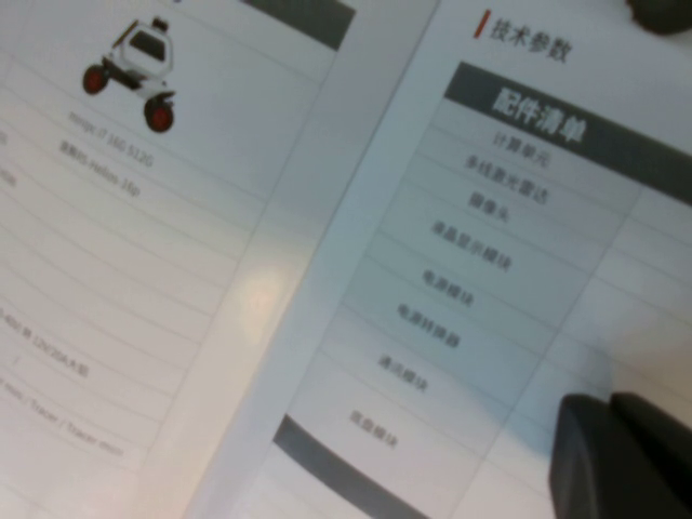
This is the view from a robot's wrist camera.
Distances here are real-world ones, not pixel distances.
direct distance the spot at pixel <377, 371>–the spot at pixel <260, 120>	0.060 metres
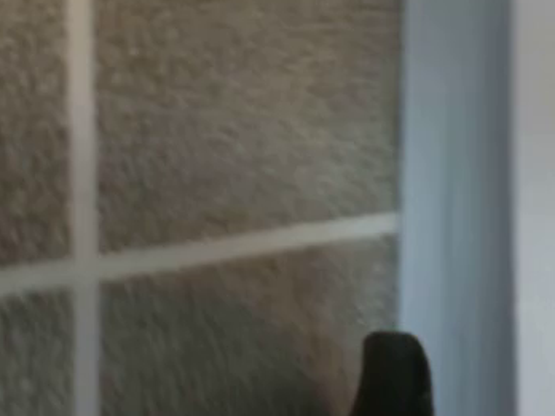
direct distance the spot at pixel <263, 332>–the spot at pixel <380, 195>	0.025 metres
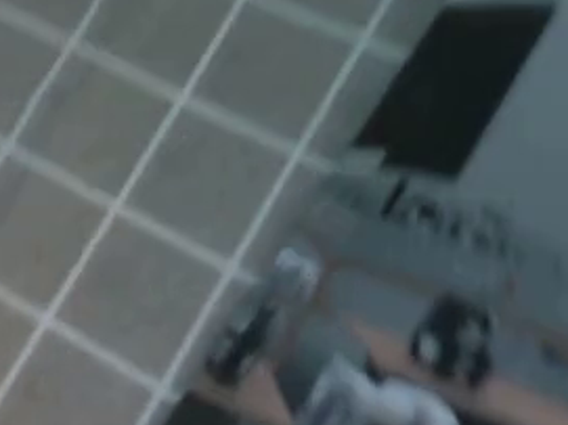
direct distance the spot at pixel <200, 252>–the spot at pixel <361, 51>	0.074 metres
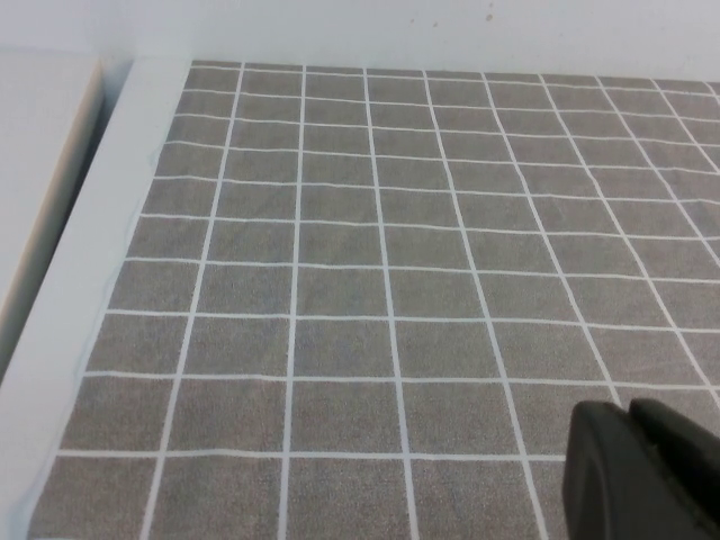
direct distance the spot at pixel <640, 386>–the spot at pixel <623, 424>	0.251 metres
